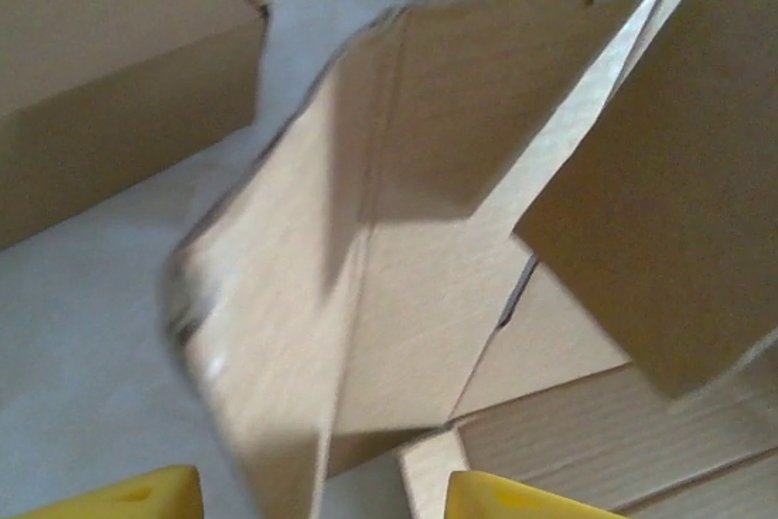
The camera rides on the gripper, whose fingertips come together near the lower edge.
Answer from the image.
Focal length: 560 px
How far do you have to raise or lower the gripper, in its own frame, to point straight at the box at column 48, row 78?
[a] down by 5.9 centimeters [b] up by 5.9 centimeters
b

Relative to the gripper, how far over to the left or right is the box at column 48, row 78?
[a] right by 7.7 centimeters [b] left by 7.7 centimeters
b

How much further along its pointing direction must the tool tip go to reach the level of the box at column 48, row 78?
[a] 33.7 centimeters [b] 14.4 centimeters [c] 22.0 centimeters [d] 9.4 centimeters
d

